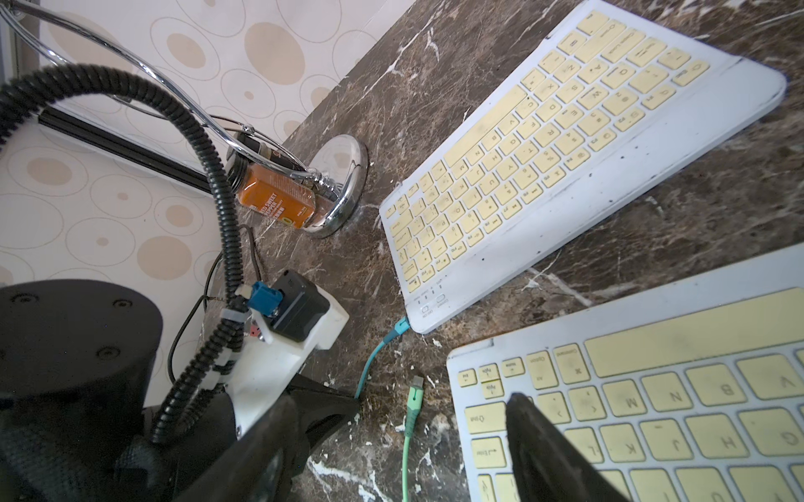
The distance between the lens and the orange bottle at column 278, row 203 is 35.0 centimetres.
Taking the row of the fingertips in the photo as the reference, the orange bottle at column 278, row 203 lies above it.
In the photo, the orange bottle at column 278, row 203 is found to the left of the gripper.
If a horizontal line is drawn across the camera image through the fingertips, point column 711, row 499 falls below it.
